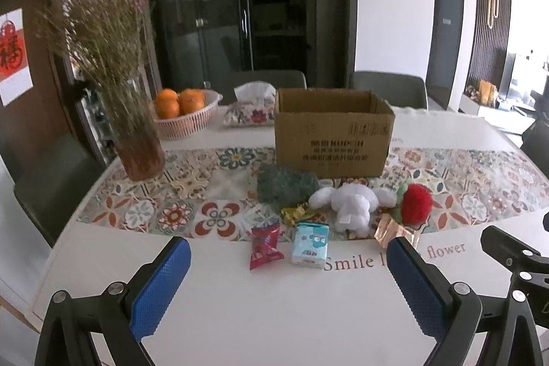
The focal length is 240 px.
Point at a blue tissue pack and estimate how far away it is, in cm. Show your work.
Location: (311, 245)
Opposite edges: (293, 241), (327, 247)
Span in the image = √((327 - 293)² + (247 - 241)²) = 35 px
Actual span ≈ 5.2 cm
Depth = focal length · actual span / span in the image = 240 · 5.2 / 35 = 35.7 cm
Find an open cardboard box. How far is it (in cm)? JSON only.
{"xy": [332, 138], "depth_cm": 44.1}
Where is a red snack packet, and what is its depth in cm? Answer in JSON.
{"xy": [265, 246], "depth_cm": 33.9}
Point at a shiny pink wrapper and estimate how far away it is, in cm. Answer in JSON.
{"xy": [396, 231], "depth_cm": 34.5}
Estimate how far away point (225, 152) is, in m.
0.595
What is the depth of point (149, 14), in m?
1.280
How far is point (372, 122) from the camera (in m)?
0.418
